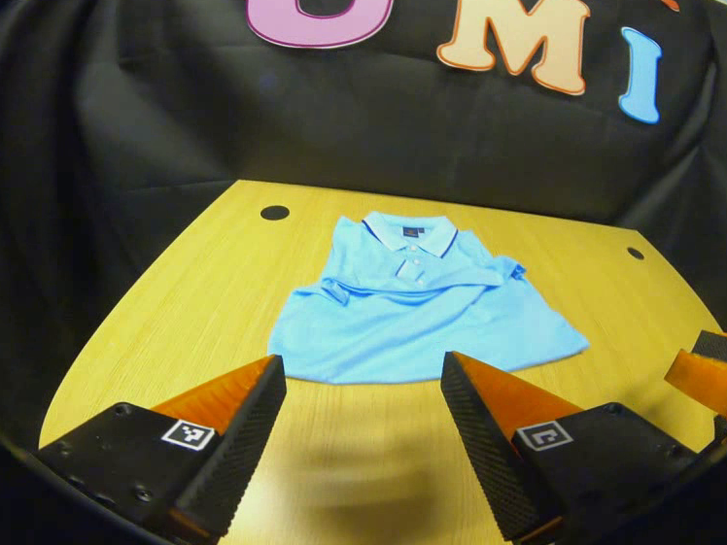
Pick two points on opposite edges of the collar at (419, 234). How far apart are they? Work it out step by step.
Physical size ≈ 14.5 cm
Edges: (369, 231), (454, 237)
Size in the image = √((454 − 369)² + (237 − 231)²) = 85 px
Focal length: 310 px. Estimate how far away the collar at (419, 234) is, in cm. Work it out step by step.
Depth = focal length × physical size ÷ size in the image = 310 × 14.5 ÷ 85 = 52.9 cm
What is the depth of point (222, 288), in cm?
35.9
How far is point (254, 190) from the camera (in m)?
0.601
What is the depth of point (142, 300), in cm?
30.8
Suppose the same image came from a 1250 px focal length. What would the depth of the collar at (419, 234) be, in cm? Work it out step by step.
Depth = focal length × physical size ÷ size in the image = 1250 × 14.5 ÷ 85 = 213.2 cm
